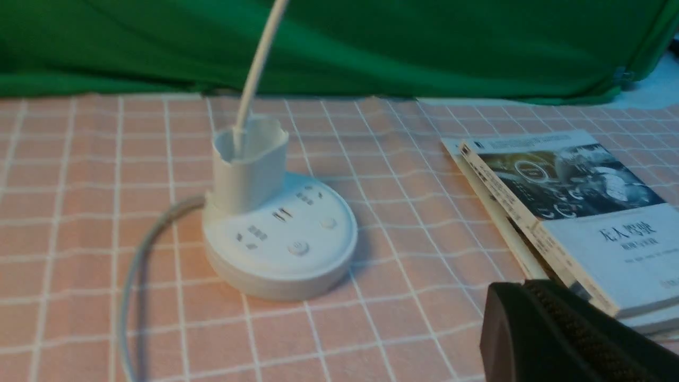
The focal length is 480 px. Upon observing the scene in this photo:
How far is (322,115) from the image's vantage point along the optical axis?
1.990 feet

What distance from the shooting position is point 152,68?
57.9cm

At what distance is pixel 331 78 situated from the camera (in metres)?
0.627

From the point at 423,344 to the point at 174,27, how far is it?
1.438ft

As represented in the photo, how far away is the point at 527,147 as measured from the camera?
544 millimetres

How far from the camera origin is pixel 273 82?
2.002 feet

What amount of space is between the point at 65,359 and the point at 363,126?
1.332 feet

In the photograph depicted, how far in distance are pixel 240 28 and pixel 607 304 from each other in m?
0.477

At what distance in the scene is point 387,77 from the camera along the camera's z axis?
647 mm

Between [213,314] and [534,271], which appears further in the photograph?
[534,271]

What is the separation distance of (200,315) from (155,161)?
197mm

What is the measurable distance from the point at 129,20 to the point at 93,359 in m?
0.377

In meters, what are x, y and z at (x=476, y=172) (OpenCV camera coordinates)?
(0.150, -0.027, 0.531)

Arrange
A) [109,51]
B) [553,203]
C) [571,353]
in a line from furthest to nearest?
[109,51]
[553,203]
[571,353]

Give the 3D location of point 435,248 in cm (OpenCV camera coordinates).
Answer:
(9.1, 5.0, 46.6)

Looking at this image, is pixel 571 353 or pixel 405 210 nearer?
pixel 571 353

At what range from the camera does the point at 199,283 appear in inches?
15.36

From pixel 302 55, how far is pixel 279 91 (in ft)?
0.188

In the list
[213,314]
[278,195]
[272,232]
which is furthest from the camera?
[278,195]

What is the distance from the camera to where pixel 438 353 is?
0.378 meters

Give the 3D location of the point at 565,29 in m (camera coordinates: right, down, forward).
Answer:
(0.316, -0.237, 0.682)

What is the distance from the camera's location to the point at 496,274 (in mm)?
451

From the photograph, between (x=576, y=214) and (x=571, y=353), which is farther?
(x=576, y=214)
